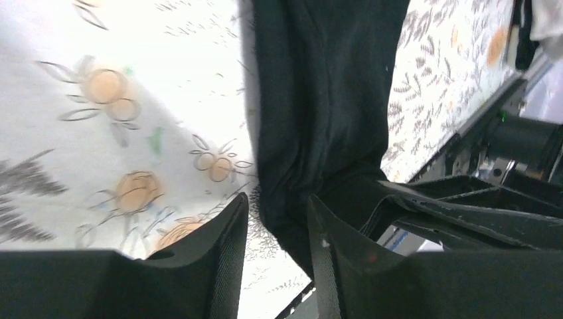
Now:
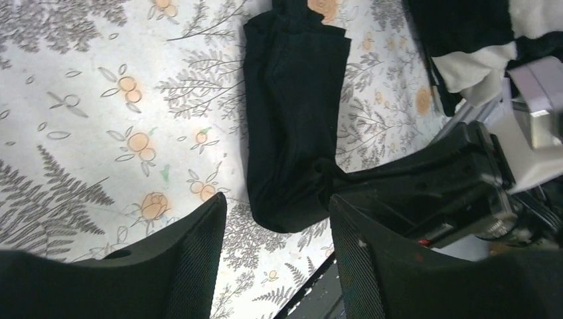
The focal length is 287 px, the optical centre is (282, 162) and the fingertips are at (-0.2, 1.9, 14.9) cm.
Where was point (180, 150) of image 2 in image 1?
[179, 103]
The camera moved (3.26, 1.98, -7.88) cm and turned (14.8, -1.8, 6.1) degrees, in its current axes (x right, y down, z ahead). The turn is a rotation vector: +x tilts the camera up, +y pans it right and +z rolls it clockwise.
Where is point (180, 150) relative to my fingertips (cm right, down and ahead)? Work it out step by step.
Match in image 1: (179, 103)
Lens distortion: small
Without the rotation = (179, 103) rotated by (-14.8, 1.8, -6.1) degrees = (189, 189)
Disparity in y = 189 - 150 = 39 px
Pixels from centre = 189 - 162 = 27 px
Depth = (focal length * move down - pixels from centre * move ahead) / disparity = (287 * 1.98 - 27 * (-7.88)) / 39 = (568.26 - (-212.76)) / 39 = 781.02 / 39 = 20.0 cm
Right of the camera = (x - centre x) * depth / focal length = (180 - 282) * 20.0 / 287 = -7.1 cm
Down from the camera = (y - centre y) * depth / focal length = (150 - 162) * 20.0 / 287 = -0.8 cm
From the fingertips = (right, down, depth) - fingertips = (-7.1, -0.8, 20.0) - (-0.2, 1.9, 14.9) = (-6.9, -2.7, 5.1) cm
If I closed now, would that point be between the fingertips? no
